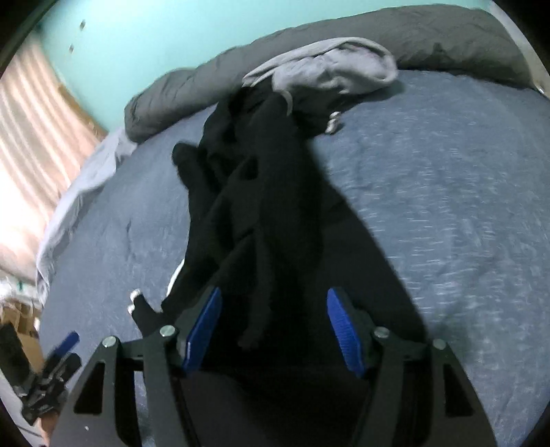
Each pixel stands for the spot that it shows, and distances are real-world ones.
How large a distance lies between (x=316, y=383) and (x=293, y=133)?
24.6 cm

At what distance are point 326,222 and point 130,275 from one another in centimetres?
33.4

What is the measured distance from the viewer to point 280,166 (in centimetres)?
19.6

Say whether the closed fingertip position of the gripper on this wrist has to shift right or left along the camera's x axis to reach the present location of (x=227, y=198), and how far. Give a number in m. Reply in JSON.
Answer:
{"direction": "left", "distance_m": 0.049}

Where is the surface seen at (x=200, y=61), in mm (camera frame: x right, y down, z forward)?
(-377, -887, 749)

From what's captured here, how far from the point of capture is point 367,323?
79 mm

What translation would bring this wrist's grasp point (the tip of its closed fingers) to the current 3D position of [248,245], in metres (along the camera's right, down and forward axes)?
(-0.022, -0.029, 0.040)

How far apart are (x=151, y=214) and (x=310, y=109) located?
0.38 meters

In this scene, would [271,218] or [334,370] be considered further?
[271,218]

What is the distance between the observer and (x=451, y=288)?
0.429ft

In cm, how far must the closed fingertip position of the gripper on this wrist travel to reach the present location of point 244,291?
3.7

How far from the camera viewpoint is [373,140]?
10.61 inches

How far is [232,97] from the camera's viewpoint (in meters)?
0.35

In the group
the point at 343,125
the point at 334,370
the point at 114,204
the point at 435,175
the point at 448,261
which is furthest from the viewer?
the point at 114,204

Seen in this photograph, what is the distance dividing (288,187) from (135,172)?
2.373ft

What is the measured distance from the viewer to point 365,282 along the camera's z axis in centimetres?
15.3

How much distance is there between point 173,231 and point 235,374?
0.841 ft

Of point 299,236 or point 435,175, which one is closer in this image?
point 299,236

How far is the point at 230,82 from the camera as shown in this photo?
0.56 meters

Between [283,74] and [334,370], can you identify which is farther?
[283,74]

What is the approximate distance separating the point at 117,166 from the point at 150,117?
0.34 m

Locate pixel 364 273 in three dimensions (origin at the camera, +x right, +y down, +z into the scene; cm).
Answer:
(7.3, 3.1, 15.8)

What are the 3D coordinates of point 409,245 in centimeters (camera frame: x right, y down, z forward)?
(12.7, 0.9, 17.0)

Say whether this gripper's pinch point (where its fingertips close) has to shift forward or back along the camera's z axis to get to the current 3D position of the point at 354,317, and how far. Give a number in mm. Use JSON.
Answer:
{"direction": "back", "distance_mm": 47}

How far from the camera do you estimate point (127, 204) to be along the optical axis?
1.638ft

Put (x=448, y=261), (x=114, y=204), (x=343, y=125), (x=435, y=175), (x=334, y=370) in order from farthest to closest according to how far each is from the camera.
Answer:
(x=114, y=204), (x=343, y=125), (x=435, y=175), (x=448, y=261), (x=334, y=370)

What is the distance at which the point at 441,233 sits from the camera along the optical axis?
160 mm
